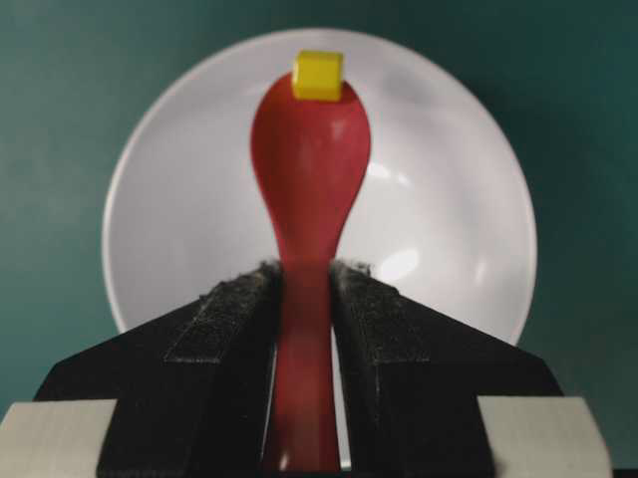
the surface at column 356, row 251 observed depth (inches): 10.8
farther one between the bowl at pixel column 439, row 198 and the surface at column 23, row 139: surface at column 23, row 139
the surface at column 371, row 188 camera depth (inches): 10.6
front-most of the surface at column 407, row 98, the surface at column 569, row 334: surface at column 407, row 98
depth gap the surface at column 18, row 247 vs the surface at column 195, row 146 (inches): 2.6
